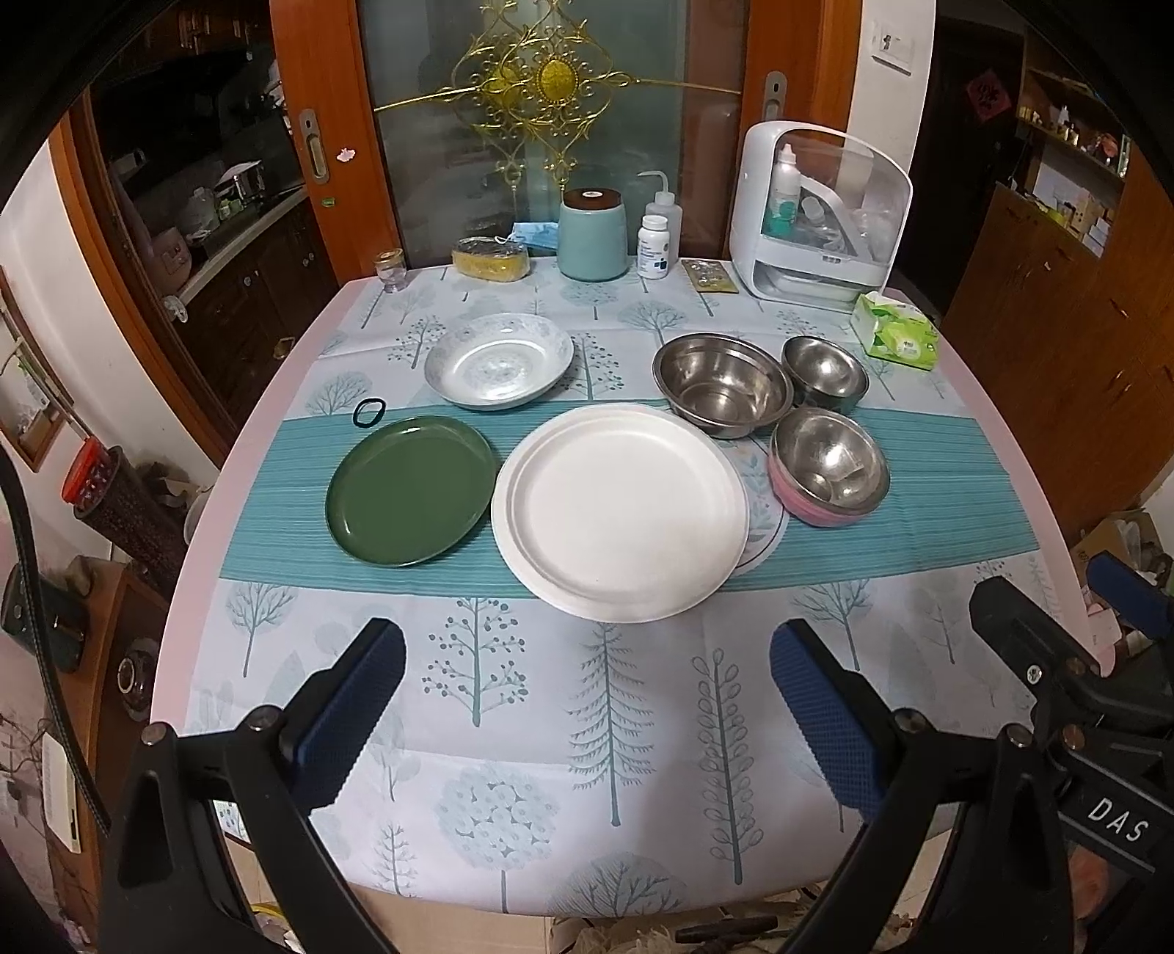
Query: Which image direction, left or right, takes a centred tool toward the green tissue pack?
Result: Right.
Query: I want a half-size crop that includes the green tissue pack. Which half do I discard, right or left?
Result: Left.
